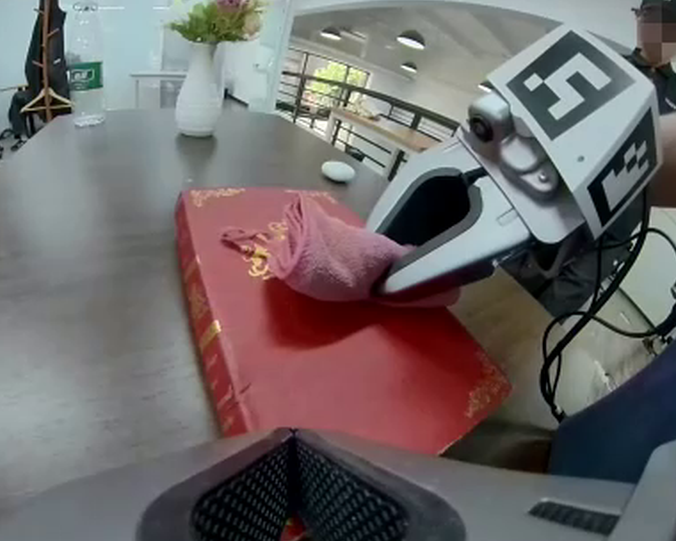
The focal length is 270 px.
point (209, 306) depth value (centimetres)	14
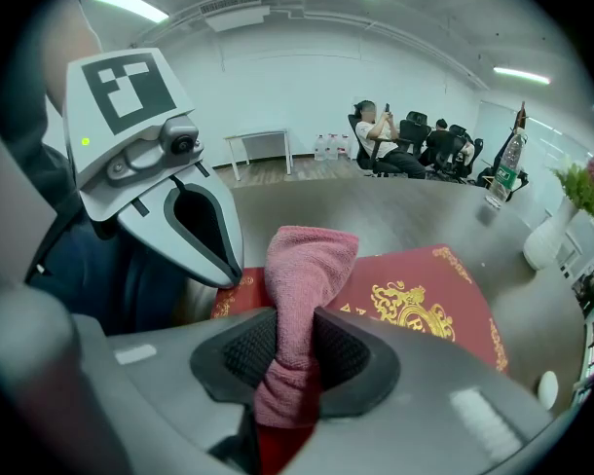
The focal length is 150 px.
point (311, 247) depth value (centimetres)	11
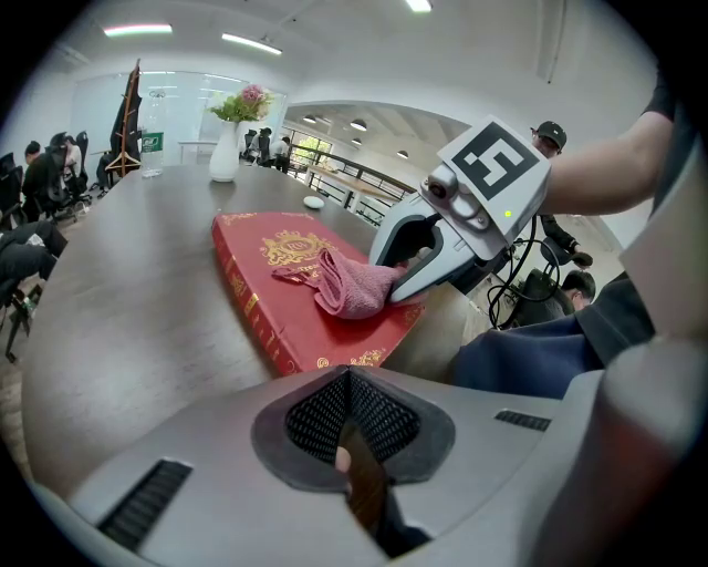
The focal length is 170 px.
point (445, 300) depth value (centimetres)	37
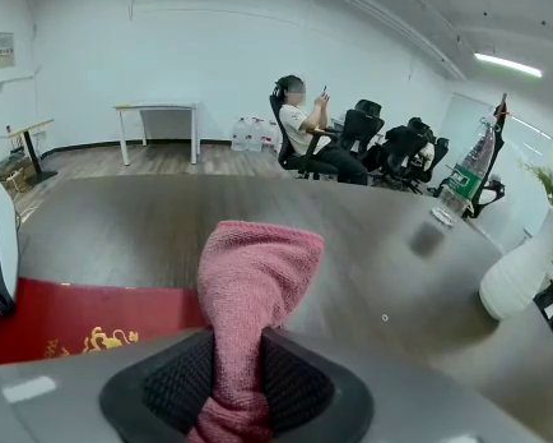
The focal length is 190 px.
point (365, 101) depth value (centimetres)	221
